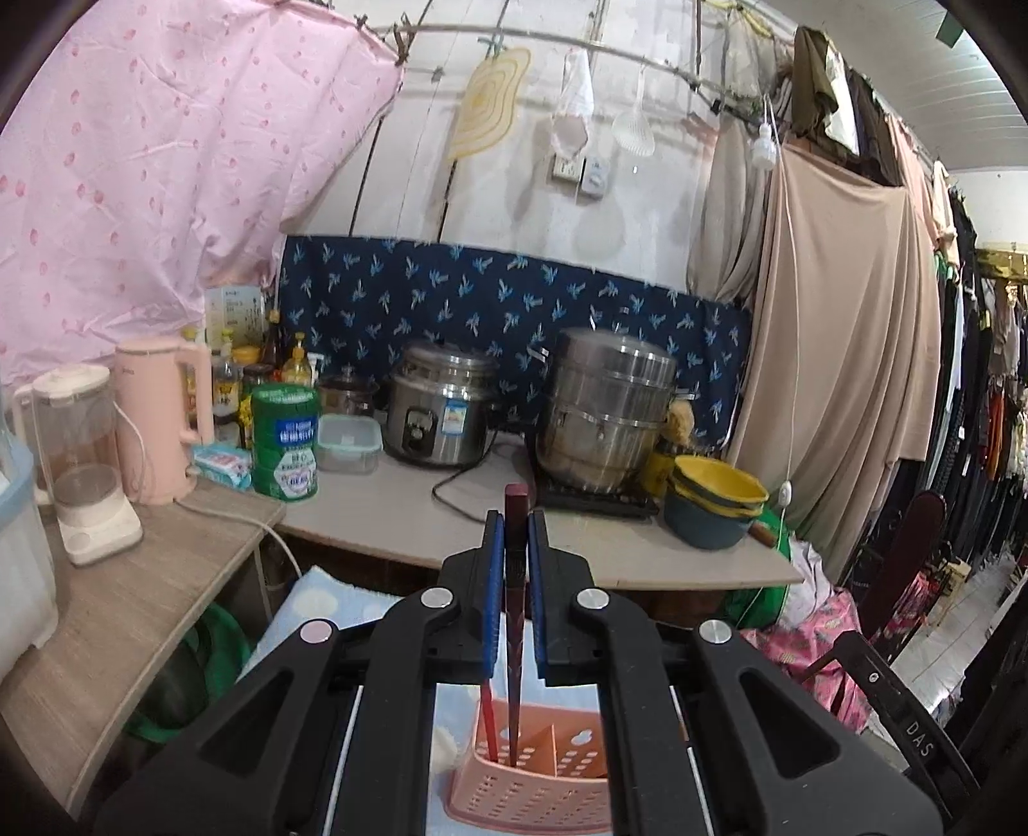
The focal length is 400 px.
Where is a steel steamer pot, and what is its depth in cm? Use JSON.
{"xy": [608, 384], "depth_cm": 74.6}
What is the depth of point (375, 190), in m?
1.030
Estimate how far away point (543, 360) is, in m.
1.102
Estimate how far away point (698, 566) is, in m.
0.681
